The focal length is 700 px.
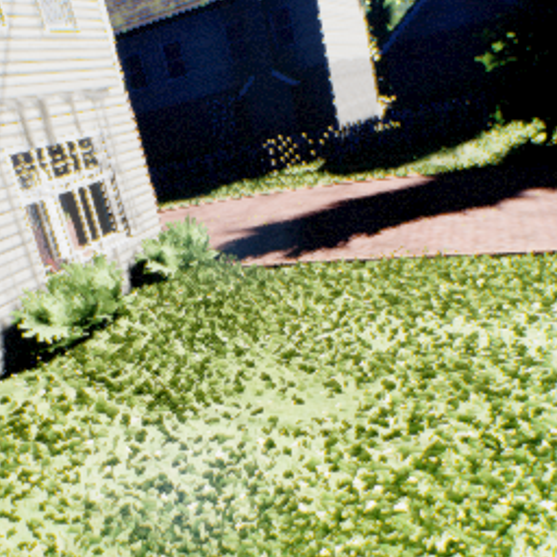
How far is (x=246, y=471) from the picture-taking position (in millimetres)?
6261

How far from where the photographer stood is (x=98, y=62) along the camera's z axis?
12689mm

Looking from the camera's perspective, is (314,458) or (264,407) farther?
(264,407)

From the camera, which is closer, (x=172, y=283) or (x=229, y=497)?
(x=229, y=497)

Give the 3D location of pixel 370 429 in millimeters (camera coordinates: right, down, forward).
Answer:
(895, 1535, 6973)

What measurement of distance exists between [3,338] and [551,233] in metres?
10.4

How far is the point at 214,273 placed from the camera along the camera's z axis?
39.8 feet

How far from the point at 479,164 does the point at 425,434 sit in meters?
18.6

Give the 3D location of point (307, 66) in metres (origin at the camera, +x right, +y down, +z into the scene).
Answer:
(1.03, -8.60, 30.01)

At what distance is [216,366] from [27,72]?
5630 millimetres

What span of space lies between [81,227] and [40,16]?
15613mm

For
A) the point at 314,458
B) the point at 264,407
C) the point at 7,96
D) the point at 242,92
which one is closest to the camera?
the point at 314,458

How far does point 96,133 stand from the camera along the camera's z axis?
40.2ft

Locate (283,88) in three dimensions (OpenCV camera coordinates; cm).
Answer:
(5, -774, 2991)

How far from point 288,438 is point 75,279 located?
4711 millimetres

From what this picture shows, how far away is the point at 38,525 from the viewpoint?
18.5 feet

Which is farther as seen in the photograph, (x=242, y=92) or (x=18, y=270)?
(x=242, y=92)

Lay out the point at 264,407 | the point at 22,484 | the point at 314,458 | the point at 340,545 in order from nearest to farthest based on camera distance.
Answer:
the point at 340,545 < the point at 22,484 < the point at 314,458 < the point at 264,407

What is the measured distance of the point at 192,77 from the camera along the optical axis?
31.4 m

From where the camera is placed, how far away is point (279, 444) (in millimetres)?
6844

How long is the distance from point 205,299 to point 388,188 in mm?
12308

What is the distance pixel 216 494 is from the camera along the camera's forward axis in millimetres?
6032

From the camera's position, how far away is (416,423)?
7.17 m
